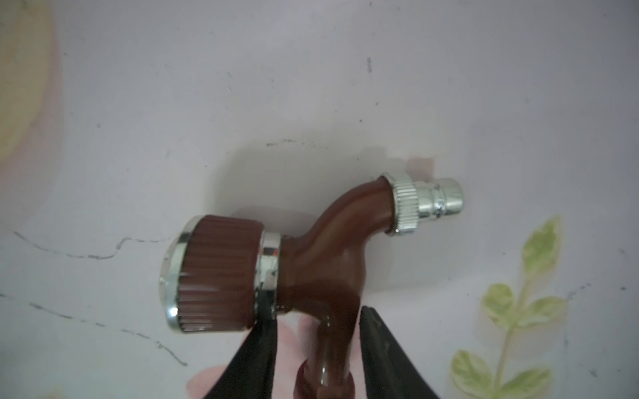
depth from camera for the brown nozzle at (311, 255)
8 cm
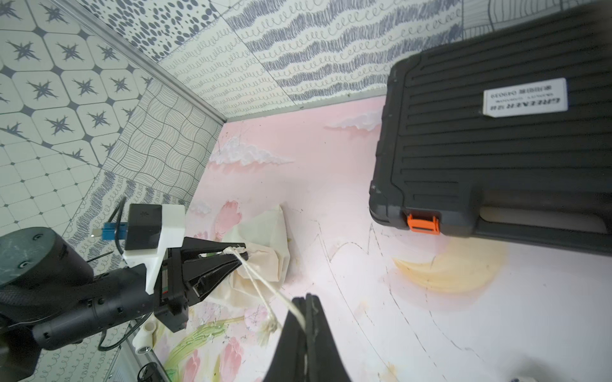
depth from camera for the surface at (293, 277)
43 cm
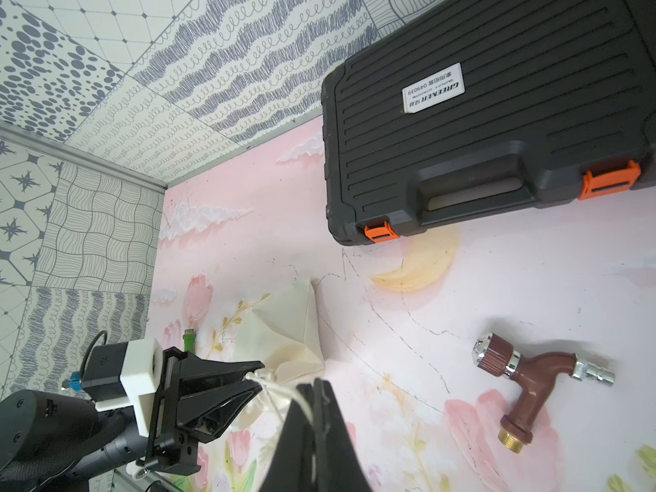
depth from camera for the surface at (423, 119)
35 cm
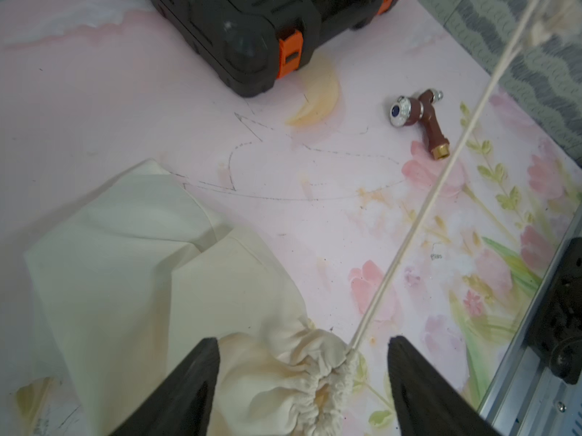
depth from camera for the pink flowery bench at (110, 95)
30 cm
